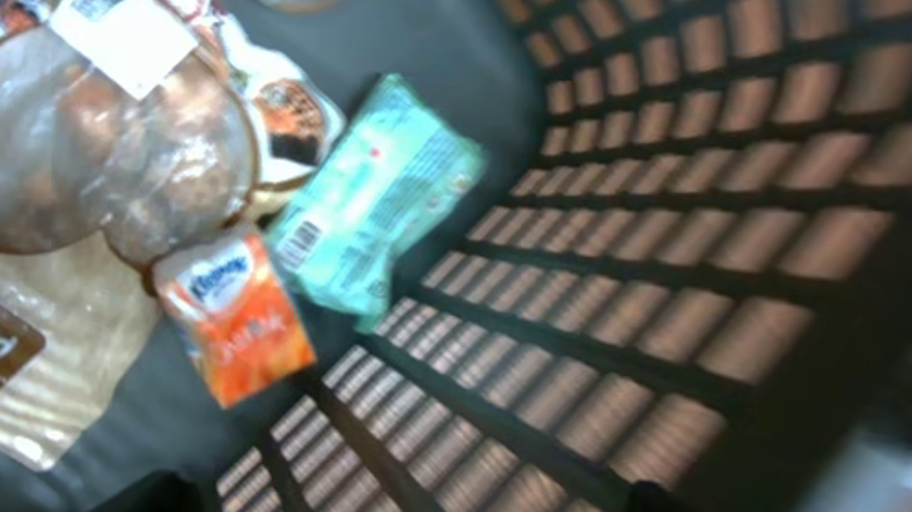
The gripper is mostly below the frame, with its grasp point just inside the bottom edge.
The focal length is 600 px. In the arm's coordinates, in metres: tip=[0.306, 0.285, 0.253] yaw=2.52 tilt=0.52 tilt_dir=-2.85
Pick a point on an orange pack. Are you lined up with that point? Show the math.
Orange pack: pixel (217, 285)
Where the gripper would land: (263, 345)
Gap right in the picture ≈ -0.020 m
Gap up in the picture ≈ 0.028 m
Picture right, in the arm's axes = (cos(yaw), sin(yaw)) = (cos(2.52), sin(2.52)) = (-0.813, 0.582)
Picture up, in the arm's axes = (-sin(yaw), cos(yaw)) = (-0.582, -0.813)
Move = gap right × picture right + gap up × picture up = -0.020 × (-0.813, 0.582) + 0.028 × (-0.582, -0.813) = (0.000, -0.034) m
New position = tip + move = (0.306, 0.285) + (0.000, -0.034) = (0.306, 0.251) m
Length of the move = √(0.000² + (-0.034)²) = 0.034 m
Lined up (within 0.02 m)? 0.034 ≥ 0.02, so no
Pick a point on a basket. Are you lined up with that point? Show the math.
Basket: pixel (670, 300)
Where the gripper would land: (263, 345)
Gap right in the picture ≈ 0.107 m
Gap up in the picture ≈ 0.029 m
Picture right, in the arm's axes = (cos(yaw), sin(yaw)) = (cos(2.52), sin(2.52)) = (-0.813, 0.582)
Picture up, in the arm's axes = (-sin(yaw), cos(yaw)) = (-0.582, -0.813)
Move = gap right × picture right + gap up × picture up = 0.107 × (-0.813, 0.582) + 0.029 × (-0.582, -0.813) = (-0.104, 0.039) m
New position = tip + move = (0.306, 0.285) + (-0.104, 0.039) = (0.202, 0.324) m
Length of the move = √((-0.104)² + 0.039²) = 0.111 m
Lined up (within 0.02 m)? 0.111 ≥ 0.02, so no
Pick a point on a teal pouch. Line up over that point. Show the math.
Teal pouch: pixel (400, 171)
Where the gripper would land: (263, 345)
Gap right in the picture ≈ 0.069 m
Gap up in the picture ≈ 0.086 m
Picture right, in the arm's axes = (cos(yaw), sin(yaw)) = (cos(2.52), sin(2.52)) = (-0.813, 0.582)
Picture up, in the arm's axes = (-sin(yaw), cos(yaw)) = (-0.582, -0.813)
Move = gap right × picture right + gap up × picture up = 0.069 × (-0.813, 0.582) + 0.086 × (-0.582, -0.813) = (-0.106, -0.030) m
New position = tip + move = (0.306, 0.285) + (-0.106, -0.030) = (0.200, 0.255) m
Length of the move = √((-0.106)² + (-0.030)²) = 0.110 m
Lined up to begin with (within 0.02 m)? 0.110 ≥ 0.02, so no
